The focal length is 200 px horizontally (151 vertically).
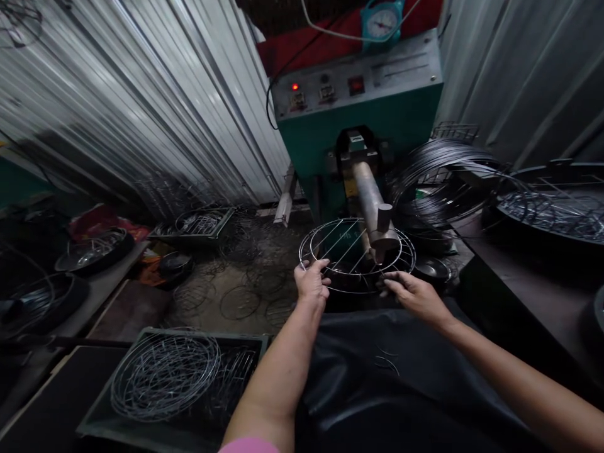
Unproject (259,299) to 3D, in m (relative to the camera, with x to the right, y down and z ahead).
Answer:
(-0.249, 0.562, 1.128)

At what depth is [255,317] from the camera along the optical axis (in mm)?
1057

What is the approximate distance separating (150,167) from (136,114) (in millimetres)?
431

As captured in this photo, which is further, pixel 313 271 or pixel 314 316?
pixel 313 271

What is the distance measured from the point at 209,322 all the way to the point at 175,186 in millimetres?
1151

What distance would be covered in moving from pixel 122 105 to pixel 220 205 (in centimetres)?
83.6

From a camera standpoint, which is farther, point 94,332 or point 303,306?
point 94,332

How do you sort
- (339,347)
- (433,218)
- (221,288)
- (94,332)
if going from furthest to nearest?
(221,288) → (94,332) → (433,218) → (339,347)

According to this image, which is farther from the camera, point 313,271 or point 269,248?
point 269,248

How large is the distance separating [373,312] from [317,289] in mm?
262

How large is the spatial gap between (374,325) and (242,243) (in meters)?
1.10

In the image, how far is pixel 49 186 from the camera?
46.26 inches

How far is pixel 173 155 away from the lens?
4.087 feet

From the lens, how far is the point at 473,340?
26.8 cm

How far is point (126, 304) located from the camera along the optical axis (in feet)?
3.40

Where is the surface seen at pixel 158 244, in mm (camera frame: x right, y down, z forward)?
(-1182, 199, 1609)

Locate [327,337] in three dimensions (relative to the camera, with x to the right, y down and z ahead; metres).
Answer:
(0.059, 0.347, 0.460)

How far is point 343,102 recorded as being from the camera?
1.472ft

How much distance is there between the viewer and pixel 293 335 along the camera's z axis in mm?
308

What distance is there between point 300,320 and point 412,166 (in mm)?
494

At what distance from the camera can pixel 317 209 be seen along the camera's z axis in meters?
0.69

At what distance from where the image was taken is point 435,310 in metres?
0.29

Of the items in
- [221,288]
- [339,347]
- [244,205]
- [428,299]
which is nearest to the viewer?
[428,299]
